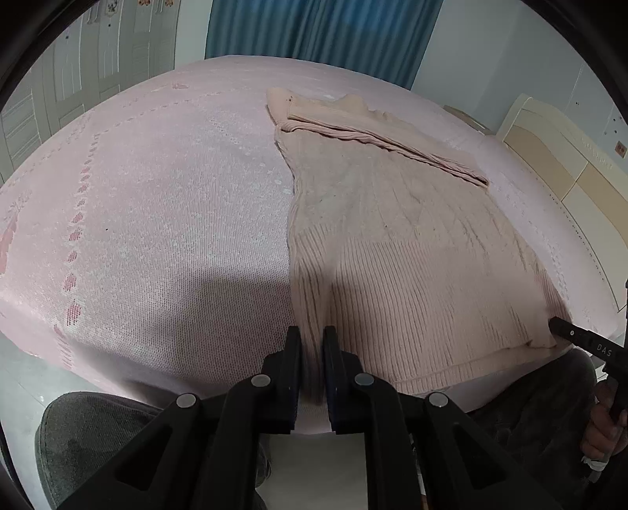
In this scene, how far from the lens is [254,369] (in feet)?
0.373

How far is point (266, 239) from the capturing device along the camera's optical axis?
164 millimetres

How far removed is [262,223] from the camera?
0.173 metres

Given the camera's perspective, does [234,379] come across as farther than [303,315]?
No

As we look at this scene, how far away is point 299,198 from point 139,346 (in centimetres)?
15.8

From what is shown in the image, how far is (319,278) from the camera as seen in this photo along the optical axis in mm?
147

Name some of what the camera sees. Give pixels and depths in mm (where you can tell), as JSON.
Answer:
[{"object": "cream headboard", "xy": [557, 165]}, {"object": "pink bedspread", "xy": [156, 204], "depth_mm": 164}, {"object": "beige ribbed knit sweater", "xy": [392, 243], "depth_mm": 180}]

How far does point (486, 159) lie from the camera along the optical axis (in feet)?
1.847

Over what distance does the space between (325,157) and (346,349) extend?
204 mm

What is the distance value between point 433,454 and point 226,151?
284 millimetres

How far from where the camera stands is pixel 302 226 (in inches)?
6.78

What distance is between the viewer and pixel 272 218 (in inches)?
7.00

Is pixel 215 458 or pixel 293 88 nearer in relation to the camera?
pixel 215 458

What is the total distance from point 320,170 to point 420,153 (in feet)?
0.601

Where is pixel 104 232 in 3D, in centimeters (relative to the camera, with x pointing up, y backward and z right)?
(3.2, -13.8, -16.3)

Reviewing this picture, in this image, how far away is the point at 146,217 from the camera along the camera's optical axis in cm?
15.5

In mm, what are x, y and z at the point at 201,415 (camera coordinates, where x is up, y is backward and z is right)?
(-45, -62, -35)

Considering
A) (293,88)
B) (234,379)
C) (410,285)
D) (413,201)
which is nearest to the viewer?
(234,379)
